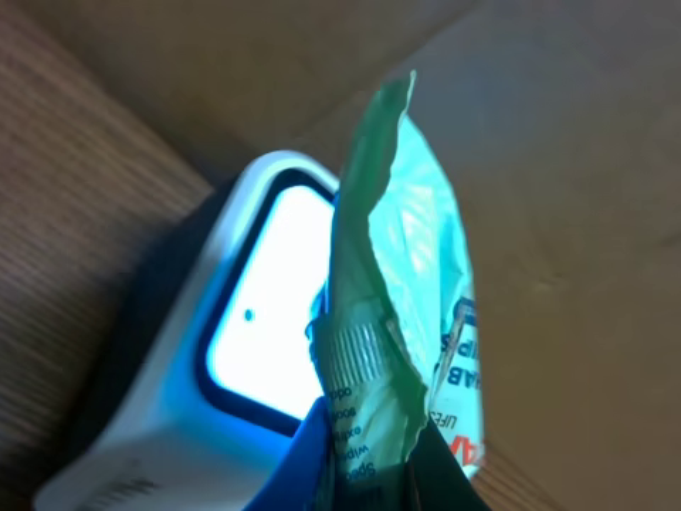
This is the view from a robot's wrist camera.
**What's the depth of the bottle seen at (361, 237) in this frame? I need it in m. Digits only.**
Not in this picture

**Tell me the distance from the viewpoint to the surface at (234, 63). I need it in m. Digits only.**
0.218

**Locate the scanner with one point.**
(233, 341)

**Which is further off, the surface at (214, 366) or the surface at (436, 37)?**
surface at (436, 37)

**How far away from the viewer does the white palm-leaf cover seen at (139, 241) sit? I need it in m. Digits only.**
White palm-leaf cover not found

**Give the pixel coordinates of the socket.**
Not visible

